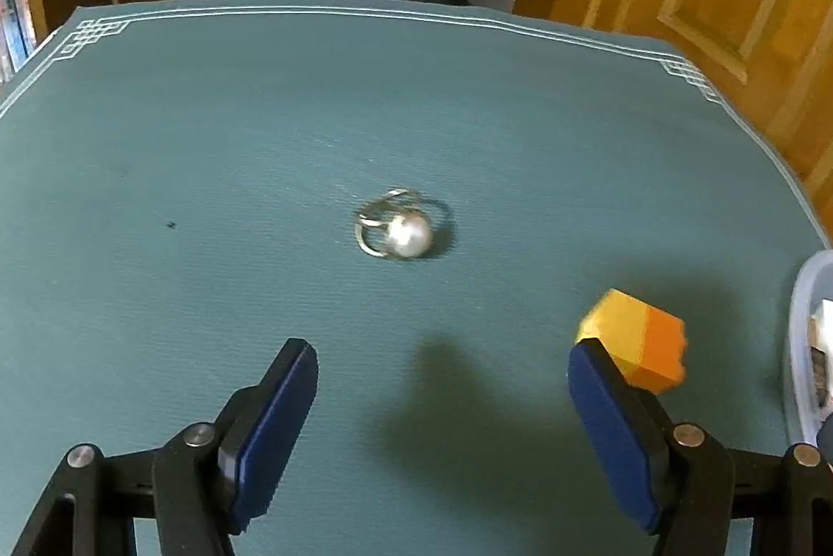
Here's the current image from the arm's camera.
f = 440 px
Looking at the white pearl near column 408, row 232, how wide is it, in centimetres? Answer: 2.0 cm
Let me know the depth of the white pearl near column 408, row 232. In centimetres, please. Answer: 19.2 cm
